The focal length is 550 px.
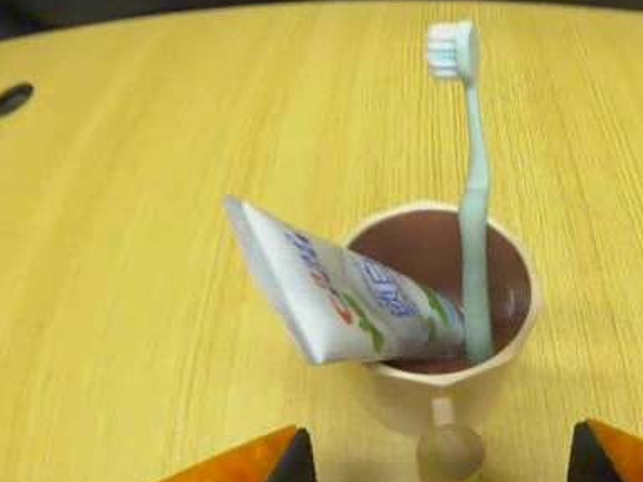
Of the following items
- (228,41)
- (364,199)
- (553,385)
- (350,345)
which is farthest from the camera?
(228,41)

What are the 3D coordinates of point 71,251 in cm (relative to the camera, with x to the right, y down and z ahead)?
(-15.8, 0.9, 30.9)

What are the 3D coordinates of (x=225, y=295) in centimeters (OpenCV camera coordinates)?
(-5.1, 3.2, 27.6)

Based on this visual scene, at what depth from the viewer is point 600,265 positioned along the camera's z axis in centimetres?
24.9

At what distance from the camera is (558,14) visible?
0.40 m

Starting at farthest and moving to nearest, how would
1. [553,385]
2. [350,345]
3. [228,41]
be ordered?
[228,41], [553,385], [350,345]

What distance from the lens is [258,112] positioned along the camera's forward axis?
0.36 meters

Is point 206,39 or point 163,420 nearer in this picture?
point 163,420

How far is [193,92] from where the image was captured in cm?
38.7

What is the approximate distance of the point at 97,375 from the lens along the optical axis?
257mm

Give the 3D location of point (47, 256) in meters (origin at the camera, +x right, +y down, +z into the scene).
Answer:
(-0.176, 0.013, 0.309)

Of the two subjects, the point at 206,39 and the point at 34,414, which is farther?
the point at 206,39

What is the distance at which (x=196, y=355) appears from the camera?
25.7 cm

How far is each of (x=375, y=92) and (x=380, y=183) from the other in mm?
94

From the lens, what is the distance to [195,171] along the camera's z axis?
1.097ft

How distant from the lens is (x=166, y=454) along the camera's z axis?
0.23m

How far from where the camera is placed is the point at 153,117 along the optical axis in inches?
14.78

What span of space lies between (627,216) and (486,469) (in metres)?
0.17

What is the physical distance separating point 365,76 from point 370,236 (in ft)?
0.78

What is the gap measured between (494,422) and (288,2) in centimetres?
43.5

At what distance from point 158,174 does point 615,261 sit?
0.28 meters

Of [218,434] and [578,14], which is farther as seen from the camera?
[578,14]

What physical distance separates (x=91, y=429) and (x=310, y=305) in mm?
194
